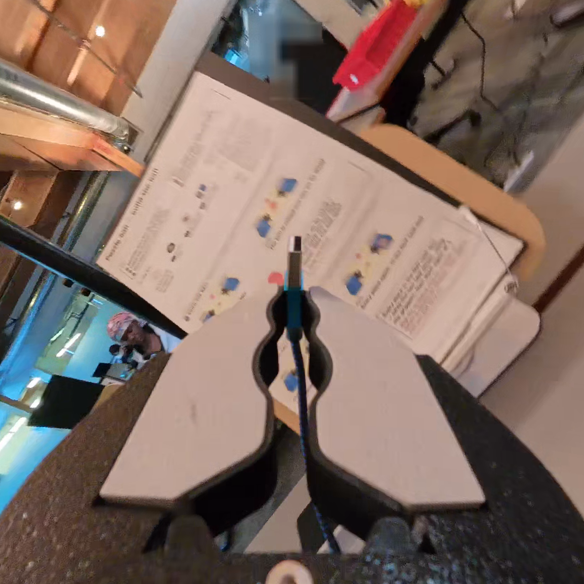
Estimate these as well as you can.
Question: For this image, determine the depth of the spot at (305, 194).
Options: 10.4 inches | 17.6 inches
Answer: 17.6 inches

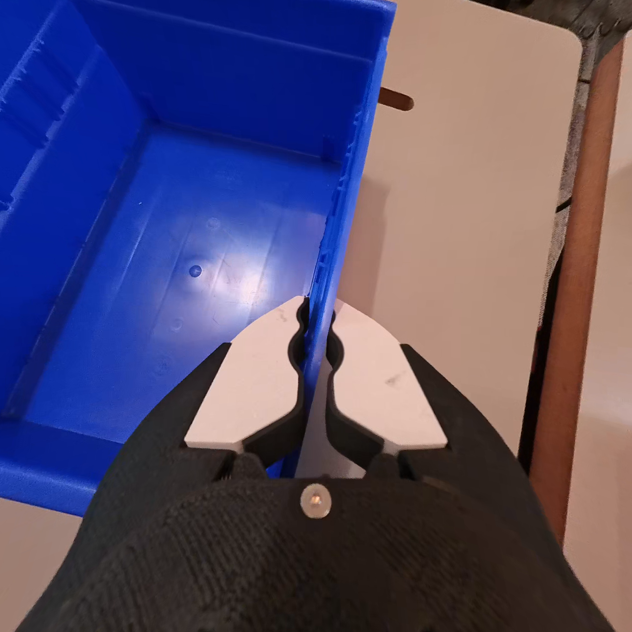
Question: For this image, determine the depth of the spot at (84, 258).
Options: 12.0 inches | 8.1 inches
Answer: 8.1 inches

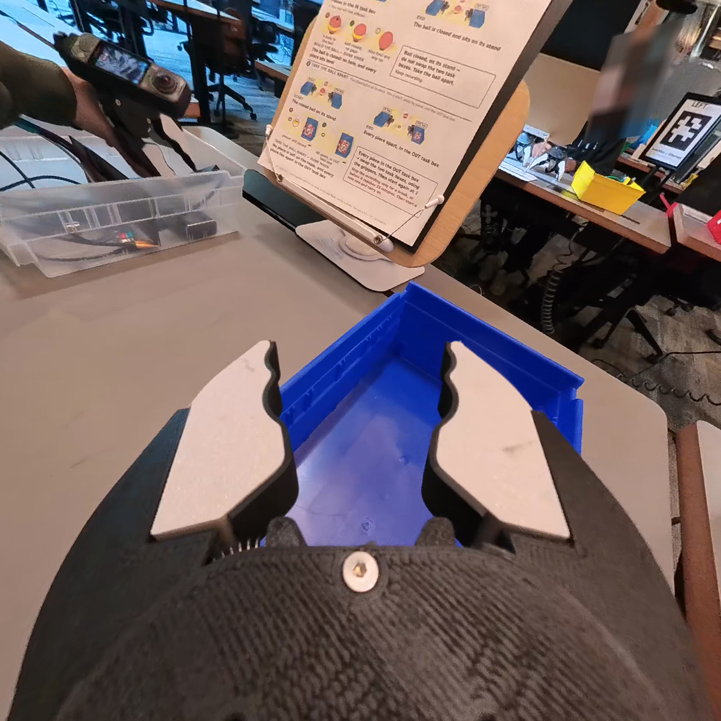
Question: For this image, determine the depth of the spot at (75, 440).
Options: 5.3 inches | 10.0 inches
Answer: 10.0 inches

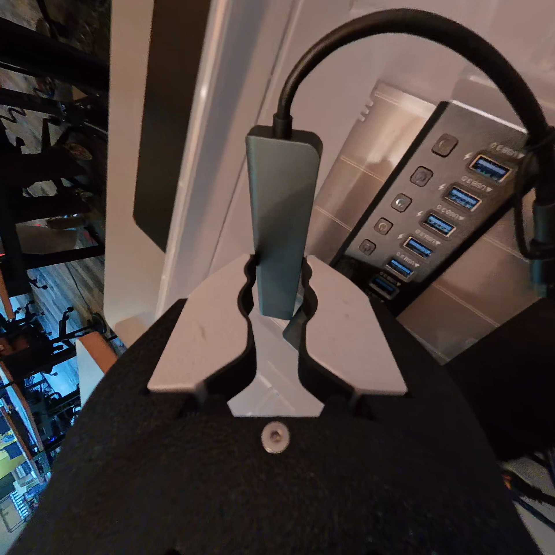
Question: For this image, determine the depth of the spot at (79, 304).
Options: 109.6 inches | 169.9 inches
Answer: 109.6 inches

